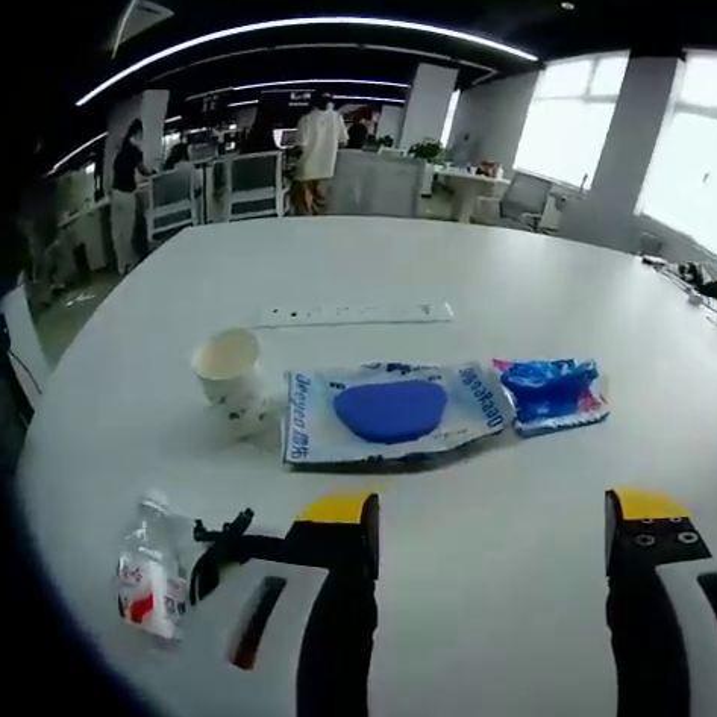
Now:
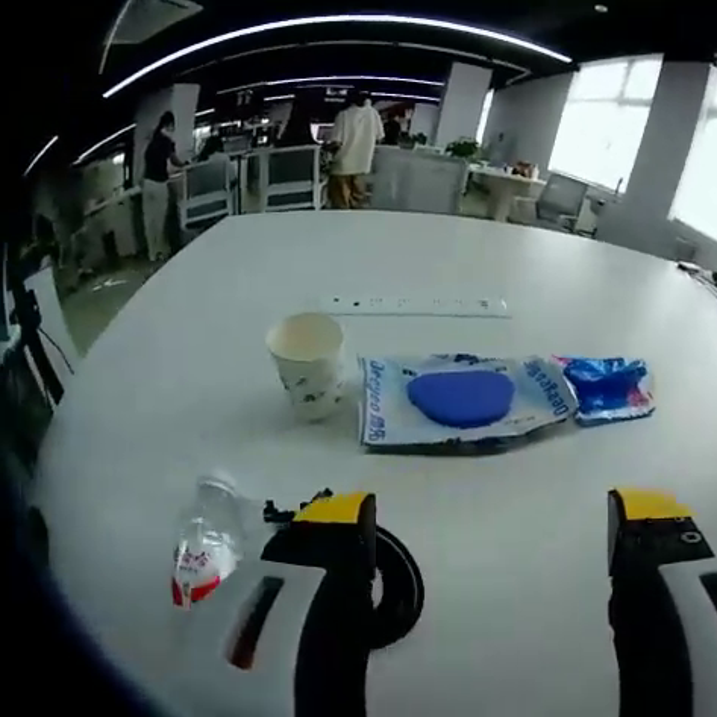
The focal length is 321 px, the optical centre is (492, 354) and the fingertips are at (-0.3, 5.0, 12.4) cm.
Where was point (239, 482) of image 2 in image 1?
[171, 502]
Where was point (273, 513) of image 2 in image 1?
[202, 532]
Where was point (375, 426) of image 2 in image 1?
[298, 443]
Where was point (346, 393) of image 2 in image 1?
[270, 409]
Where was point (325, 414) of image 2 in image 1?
[251, 432]
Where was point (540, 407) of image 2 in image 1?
[474, 418]
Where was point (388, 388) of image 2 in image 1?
[315, 403]
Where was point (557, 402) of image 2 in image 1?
[491, 412]
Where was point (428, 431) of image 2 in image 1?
[353, 448]
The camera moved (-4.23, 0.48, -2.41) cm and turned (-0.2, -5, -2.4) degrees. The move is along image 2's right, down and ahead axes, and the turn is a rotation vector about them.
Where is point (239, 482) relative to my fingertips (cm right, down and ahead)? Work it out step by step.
In image 1: (171, 502)
Lens distortion: too large to triangulate
Depth by eye ≈ 18.6 cm
Right of the camera ≈ -20.8 cm
Down from the camera ≈ 10.5 cm
From the fingertips = (right, down, depth) - fingertips = (-20.8, 10.5, 18.6) - (-0.3, 5.0, 12.4) = (-20.5, 5.5, 6.2) cm
Is that point where the fingertips would close? no
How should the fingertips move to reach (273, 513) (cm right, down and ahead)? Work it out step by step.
In image 1: (202, 532)
Lens distortion: too large to triangulate
Depth by eye ≈ 16.9 cm
Right of the camera ≈ -15.7 cm
Down from the camera ≈ 11.3 cm
From the fingertips = (right, down, depth) - fingertips = (-15.7, 11.3, 16.9) - (-0.3, 5.0, 12.4) = (-15.4, 6.3, 4.5) cm
Is that point where the fingertips would close? no
